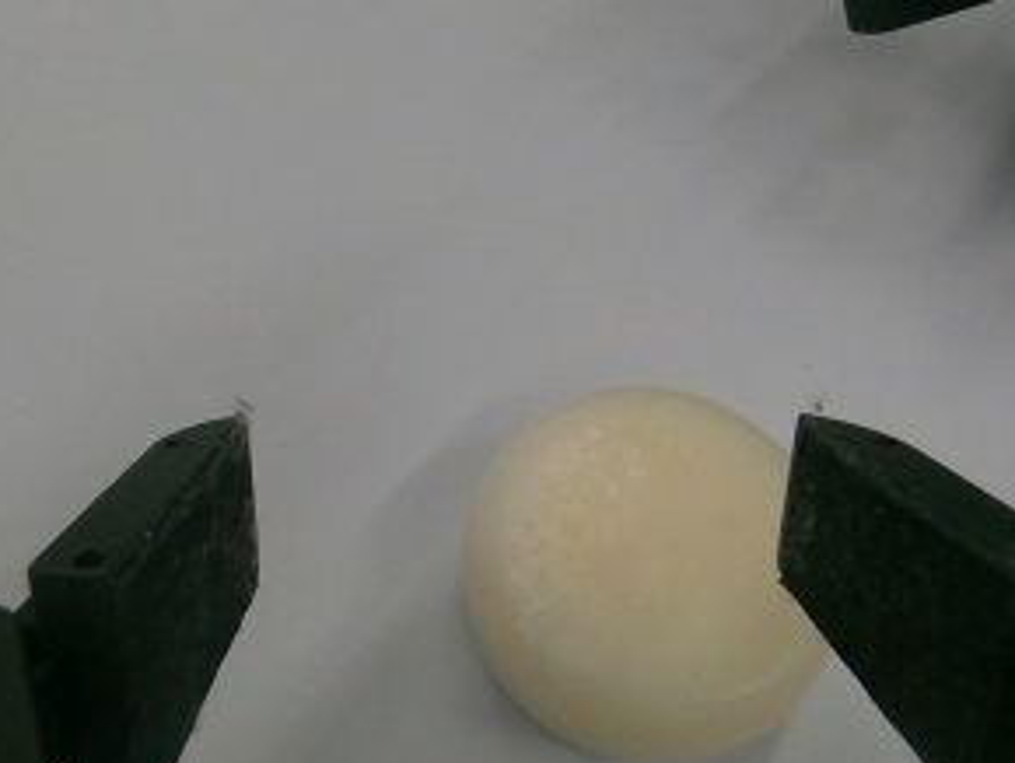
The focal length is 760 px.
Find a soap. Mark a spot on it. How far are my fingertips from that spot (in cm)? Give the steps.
Where the fingertips would meet: pixel (506, 470), depth ≈ 11.4 cm
Soap: pixel (656, 649), depth ≈ 12.2 cm
Ahead = object depth − fingertip depth = 12.2 − 11.4 = 0.8 cm
Right of the fingertips ≈ 2.5 cm
Down from the fingertips ≈ 2.9 cm
Total distance = √(ahead² + right² + down²) = √(0.8² + 2.5² + 2.9²) = 3.9 cm
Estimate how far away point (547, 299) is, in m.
0.203
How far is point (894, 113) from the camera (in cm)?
24.9
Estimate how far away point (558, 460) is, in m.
0.139
